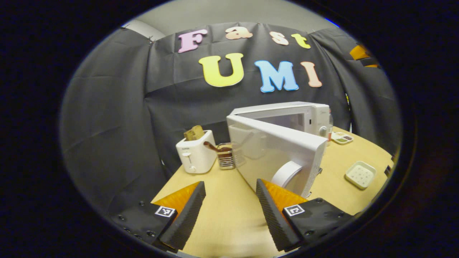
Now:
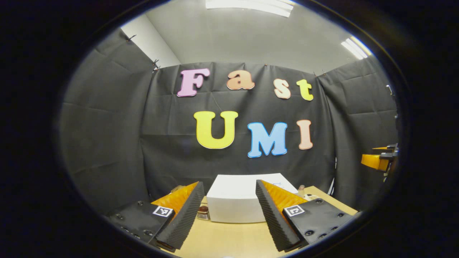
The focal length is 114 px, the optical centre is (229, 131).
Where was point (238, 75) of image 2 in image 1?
[235, 30]
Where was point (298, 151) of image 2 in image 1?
[310, 88]
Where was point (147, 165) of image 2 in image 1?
[156, 122]
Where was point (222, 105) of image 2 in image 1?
[225, 51]
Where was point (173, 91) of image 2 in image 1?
[174, 50]
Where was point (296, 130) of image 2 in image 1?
[302, 69]
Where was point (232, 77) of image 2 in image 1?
[230, 31]
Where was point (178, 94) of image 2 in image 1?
[180, 51]
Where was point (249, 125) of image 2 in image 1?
[256, 62]
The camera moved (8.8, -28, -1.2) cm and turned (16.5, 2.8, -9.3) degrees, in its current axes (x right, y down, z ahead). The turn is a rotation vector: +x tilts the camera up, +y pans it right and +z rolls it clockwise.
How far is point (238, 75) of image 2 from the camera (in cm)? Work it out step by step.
Same point in image 1: (235, 30)
Lens distortion: too large to triangulate
Depth ≈ 102.2 cm
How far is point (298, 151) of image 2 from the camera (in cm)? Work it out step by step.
Same point in image 1: (310, 88)
Lens distortion: too large to triangulate
Depth ≈ 91.1 cm
